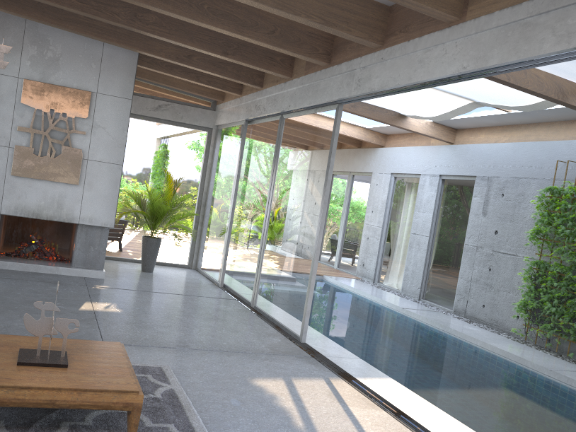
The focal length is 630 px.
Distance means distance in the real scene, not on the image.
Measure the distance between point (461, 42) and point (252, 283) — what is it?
5.05 m

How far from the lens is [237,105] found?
10440 millimetres

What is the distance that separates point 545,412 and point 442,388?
973 millimetres

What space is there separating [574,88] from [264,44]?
12.4 ft

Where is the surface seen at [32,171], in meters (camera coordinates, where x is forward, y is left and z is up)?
(8.70, 3.60, 0.63)

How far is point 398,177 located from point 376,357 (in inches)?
279

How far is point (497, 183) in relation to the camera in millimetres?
10694

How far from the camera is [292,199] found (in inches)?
314

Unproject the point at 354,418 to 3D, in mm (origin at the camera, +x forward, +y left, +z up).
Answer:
(4843, -516, -1569)

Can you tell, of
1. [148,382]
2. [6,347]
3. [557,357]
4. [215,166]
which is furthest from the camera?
[215,166]

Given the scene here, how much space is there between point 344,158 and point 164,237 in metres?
6.24

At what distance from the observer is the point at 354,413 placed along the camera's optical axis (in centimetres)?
498

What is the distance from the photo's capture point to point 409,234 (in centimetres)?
1308

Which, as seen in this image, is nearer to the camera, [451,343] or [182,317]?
[182,317]

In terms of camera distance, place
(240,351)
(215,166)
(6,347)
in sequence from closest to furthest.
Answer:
(6,347) → (240,351) → (215,166)

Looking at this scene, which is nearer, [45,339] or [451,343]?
[45,339]

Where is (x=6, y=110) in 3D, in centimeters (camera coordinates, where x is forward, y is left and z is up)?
(855, 390, 146)

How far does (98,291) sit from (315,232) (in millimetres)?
3111

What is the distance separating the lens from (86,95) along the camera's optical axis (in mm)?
8873

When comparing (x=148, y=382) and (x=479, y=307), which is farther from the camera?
(x=479, y=307)

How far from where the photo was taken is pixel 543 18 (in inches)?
159

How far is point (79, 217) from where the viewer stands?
29.6 feet

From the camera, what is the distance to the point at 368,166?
1498cm
